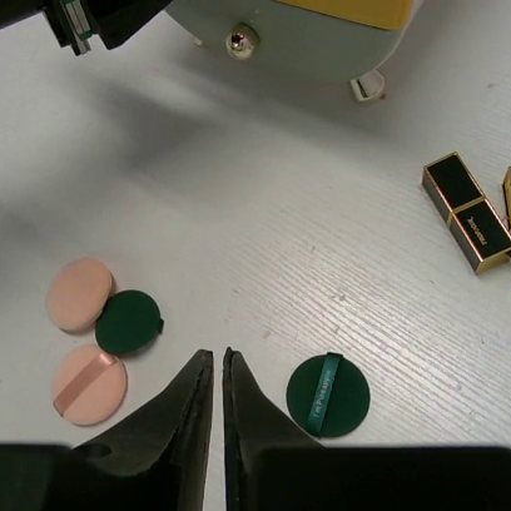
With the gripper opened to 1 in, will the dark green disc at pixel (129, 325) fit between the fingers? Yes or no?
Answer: no
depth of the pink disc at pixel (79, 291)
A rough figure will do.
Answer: 15 in
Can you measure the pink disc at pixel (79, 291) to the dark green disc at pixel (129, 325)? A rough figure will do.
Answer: 2 in
